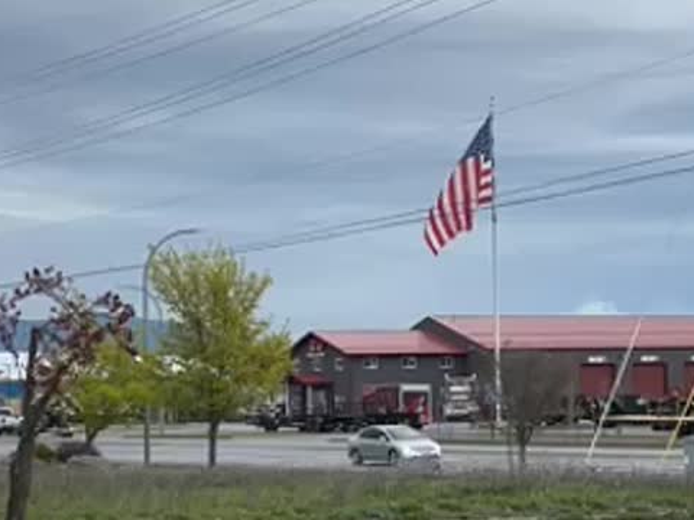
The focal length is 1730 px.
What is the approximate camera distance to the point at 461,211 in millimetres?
48283

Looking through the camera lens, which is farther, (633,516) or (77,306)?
(633,516)

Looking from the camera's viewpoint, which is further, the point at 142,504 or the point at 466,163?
the point at 466,163

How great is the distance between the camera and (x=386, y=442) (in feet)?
183

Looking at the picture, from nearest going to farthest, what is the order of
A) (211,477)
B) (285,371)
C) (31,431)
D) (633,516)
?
(31,431) → (633,516) → (211,477) → (285,371)

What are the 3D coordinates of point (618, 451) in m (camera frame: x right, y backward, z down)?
(9.32, -59.27, 6.59)

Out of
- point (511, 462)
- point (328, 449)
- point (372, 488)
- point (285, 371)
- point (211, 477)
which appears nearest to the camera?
point (372, 488)

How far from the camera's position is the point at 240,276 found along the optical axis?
4942 cm

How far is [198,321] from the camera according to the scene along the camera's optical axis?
4923 centimetres

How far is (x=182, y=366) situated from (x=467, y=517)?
27.8 m

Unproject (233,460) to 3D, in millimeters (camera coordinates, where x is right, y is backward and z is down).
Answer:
(-3718, -56755, 6562)

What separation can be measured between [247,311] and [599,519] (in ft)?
89.1

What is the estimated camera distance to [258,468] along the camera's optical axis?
41.2 metres

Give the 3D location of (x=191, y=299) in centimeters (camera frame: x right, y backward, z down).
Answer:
(-444, -4949, 114)

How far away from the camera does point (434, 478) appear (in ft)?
101

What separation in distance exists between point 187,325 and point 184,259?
210 centimetres

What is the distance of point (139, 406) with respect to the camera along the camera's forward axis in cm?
5516

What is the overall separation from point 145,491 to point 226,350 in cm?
2078

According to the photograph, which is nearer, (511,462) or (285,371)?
(511,462)

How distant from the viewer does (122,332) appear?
18826 millimetres

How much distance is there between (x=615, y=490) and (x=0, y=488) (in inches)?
411

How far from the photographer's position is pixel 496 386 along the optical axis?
69.6 metres

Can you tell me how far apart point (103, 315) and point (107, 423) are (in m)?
39.5
